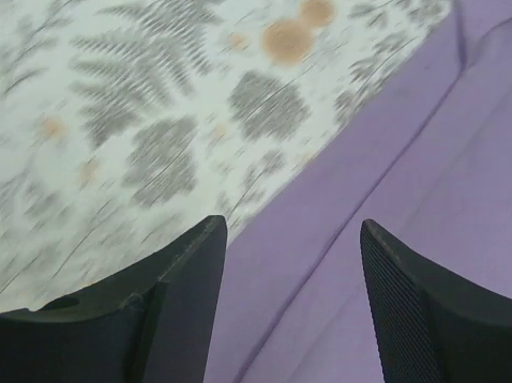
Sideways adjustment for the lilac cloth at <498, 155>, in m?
right 0.176
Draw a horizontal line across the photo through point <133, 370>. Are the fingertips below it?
no
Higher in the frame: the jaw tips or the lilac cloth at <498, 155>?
the lilac cloth at <498, 155>
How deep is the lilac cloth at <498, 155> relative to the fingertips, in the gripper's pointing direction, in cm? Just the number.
16.2
